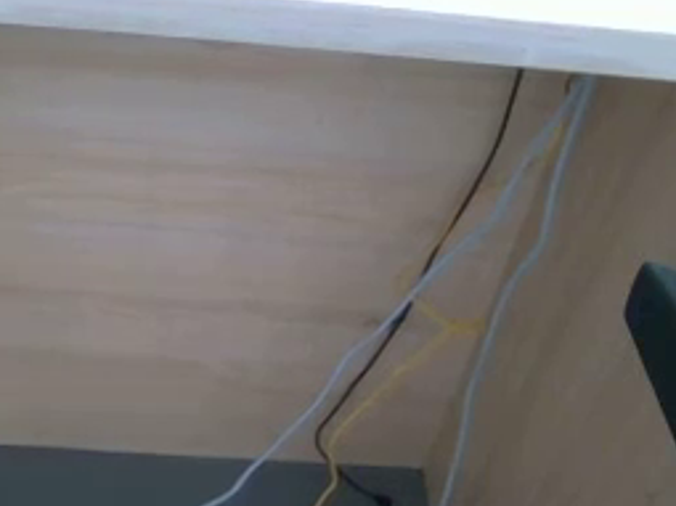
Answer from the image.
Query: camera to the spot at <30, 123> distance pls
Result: 874 millimeters
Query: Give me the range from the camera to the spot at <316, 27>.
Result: 279 millimeters
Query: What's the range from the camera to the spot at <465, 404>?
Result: 1123 millimeters
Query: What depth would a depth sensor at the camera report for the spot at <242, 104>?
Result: 877 millimeters
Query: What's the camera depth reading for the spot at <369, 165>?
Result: 932 millimeters
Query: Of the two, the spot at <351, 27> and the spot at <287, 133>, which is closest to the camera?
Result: the spot at <351, 27>
